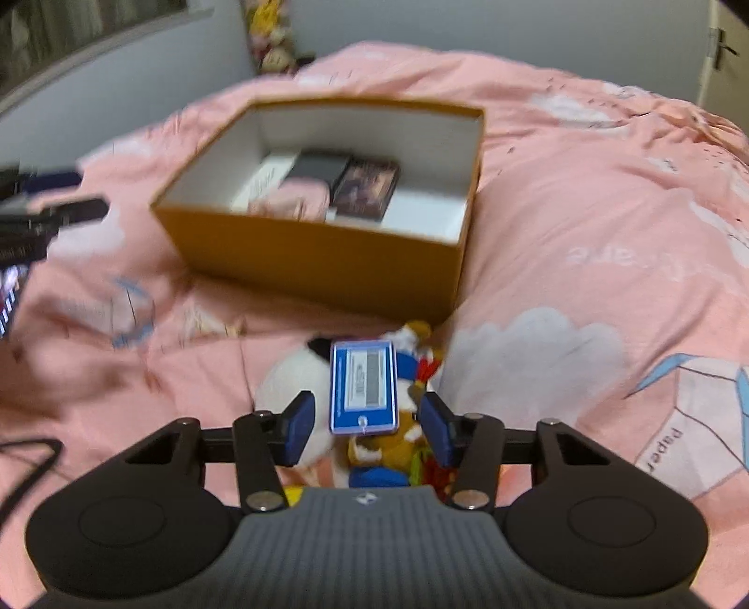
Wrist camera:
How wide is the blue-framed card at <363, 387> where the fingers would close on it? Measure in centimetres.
Roughly 3.9 cm.
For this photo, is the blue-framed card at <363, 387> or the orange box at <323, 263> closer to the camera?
The blue-framed card.
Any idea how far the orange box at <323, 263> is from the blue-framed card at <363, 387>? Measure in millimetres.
Roughly 115 mm.
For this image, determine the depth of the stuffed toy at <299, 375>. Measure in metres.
Roughly 0.229 m.
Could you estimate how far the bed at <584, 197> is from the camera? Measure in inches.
Roughly 9.3 in.
